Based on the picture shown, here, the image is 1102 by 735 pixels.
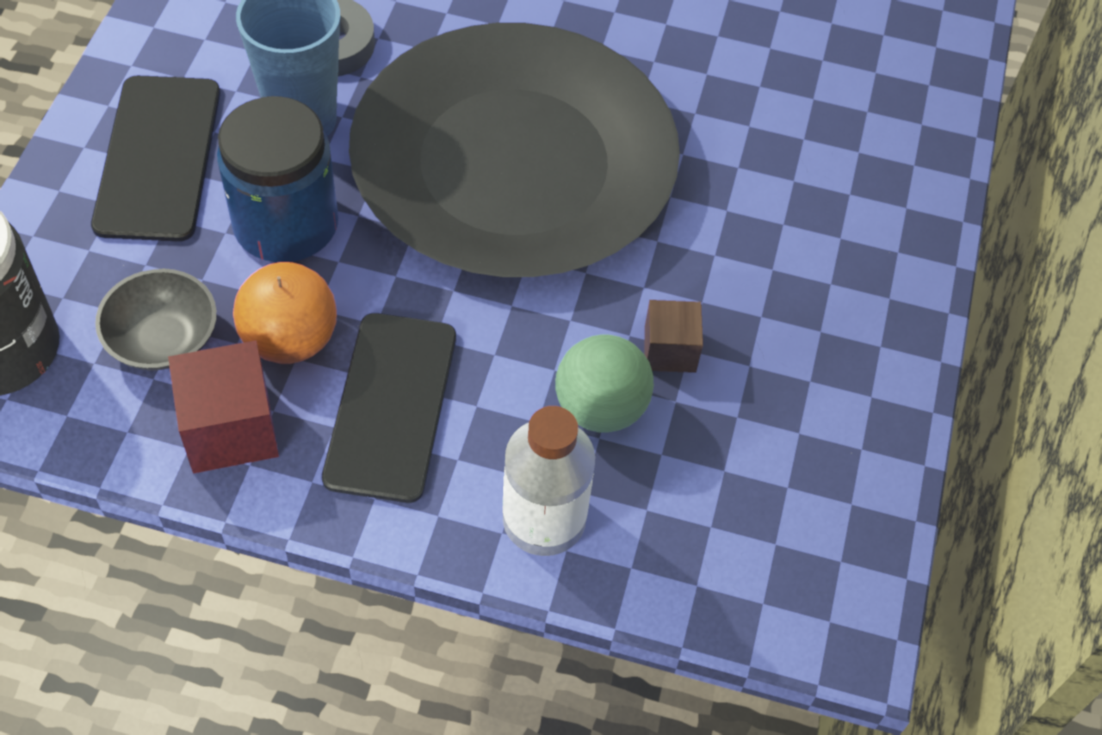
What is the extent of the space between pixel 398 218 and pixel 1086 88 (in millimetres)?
539

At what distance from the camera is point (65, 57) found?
2230 mm

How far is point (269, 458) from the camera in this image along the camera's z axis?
1011 mm

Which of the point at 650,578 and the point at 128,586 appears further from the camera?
the point at 128,586

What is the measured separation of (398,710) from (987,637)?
2.893 feet

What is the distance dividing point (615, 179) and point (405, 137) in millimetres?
165

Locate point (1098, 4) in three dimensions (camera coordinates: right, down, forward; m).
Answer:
(0.435, -0.288, 1.186)

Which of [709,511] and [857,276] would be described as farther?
[857,276]

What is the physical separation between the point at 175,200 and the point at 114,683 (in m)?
0.818

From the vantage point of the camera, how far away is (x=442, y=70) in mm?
1185

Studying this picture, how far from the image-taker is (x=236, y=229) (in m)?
1.081

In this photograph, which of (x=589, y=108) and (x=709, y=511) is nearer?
(x=709, y=511)

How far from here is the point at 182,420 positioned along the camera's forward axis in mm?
958

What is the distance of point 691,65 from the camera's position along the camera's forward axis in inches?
48.01

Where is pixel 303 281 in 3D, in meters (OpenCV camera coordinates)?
(-0.168, -0.059, 1.014)

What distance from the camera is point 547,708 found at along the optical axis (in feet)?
5.696

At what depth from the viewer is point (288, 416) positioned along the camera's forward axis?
102.9 centimetres
